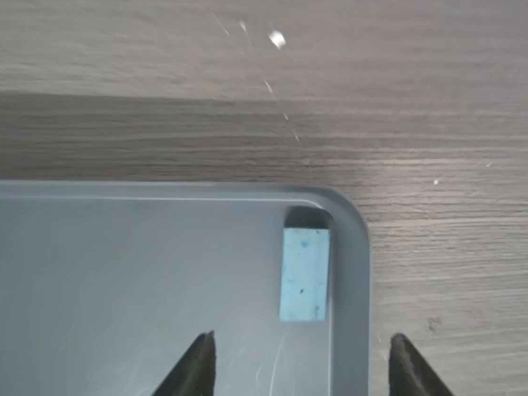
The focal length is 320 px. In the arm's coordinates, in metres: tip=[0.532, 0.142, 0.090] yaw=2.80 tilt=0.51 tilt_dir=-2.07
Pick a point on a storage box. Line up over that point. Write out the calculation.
Storage box: at (350, 275)
Where the gripper would land: (302, 281)
Gap right in the image: about 0.027 m
Gap up in the image: about -0.001 m
Image right, in the arm's axes = (cos(yaw), sin(yaw)) = (cos(2.80), sin(2.80)) = (-0.942, 0.335)
Image up, in the arm's axes = (-sin(yaw), cos(yaw)) = (-0.335, -0.942)
Move = gap right * image right + gap up * image up = 0.027 * (-0.942, 0.335) + (-0.001) * (-0.335, -0.942) = (-0.025, 0.010) m
Goal = tip + move = (0.532, 0.142) + (-0.025, 0.010) = (0.507, 0.152) m
Distance to move = sqrt((-0.025)^2 + 0.010^2) = 0.027 m
Lined up before the move (within 0.02 m)? 0.027 >= 0.02, so no
